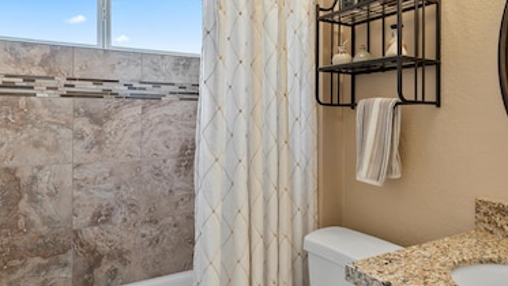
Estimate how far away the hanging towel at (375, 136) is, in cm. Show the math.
Edge pixels: (378, 97), (378, 186)
True size ≈ 35.7 cm
Size in pixels = 186 − 97 = 89 px
Focal length ≈ 390 px
Depth = focal length × true size ÷ size in pixels = 390 × 35.7 ÷ 89 = 156.4 cm
